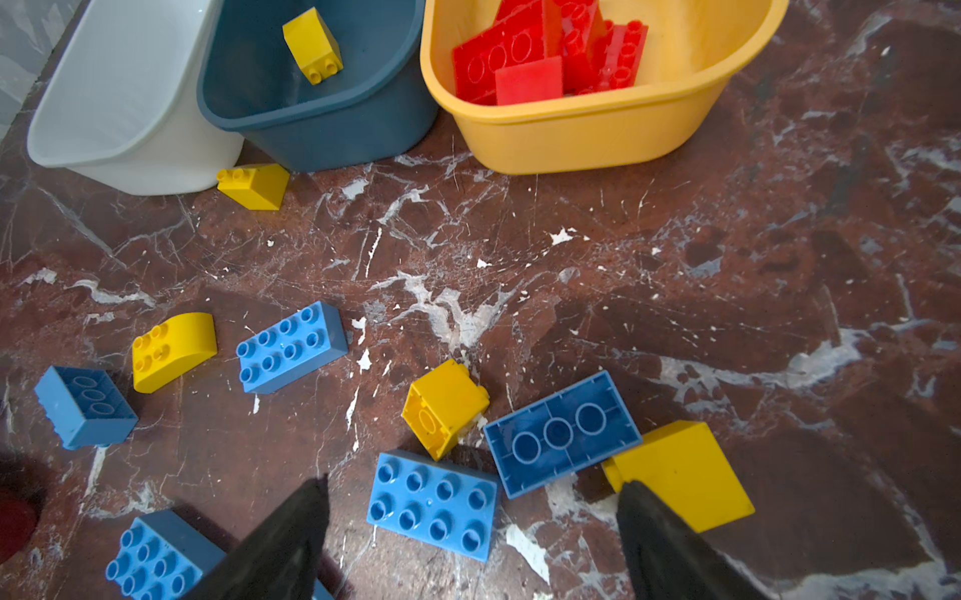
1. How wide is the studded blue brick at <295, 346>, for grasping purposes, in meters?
0.034
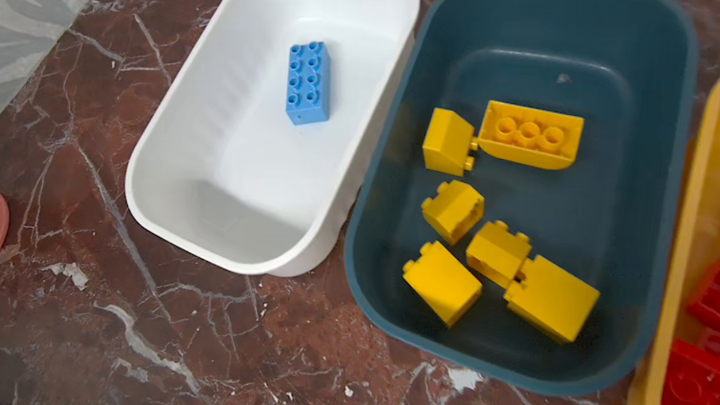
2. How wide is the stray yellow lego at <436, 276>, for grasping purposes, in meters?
0.042
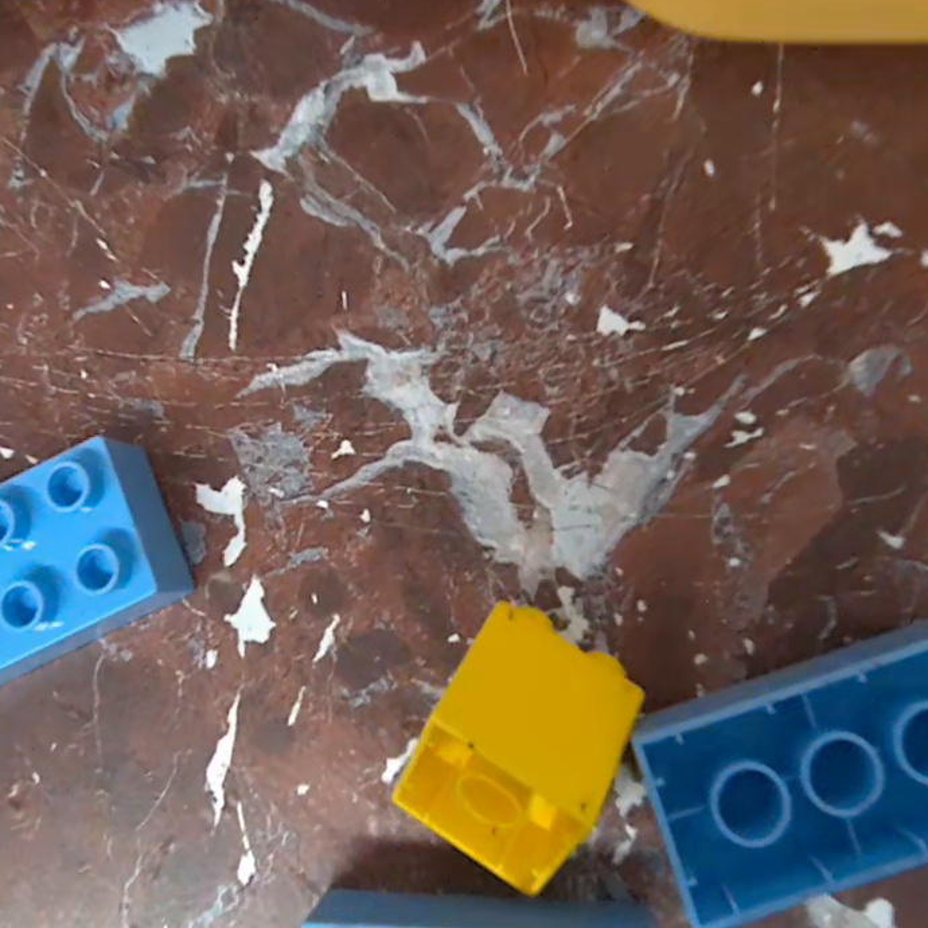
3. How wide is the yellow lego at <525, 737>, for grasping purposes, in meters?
0.032
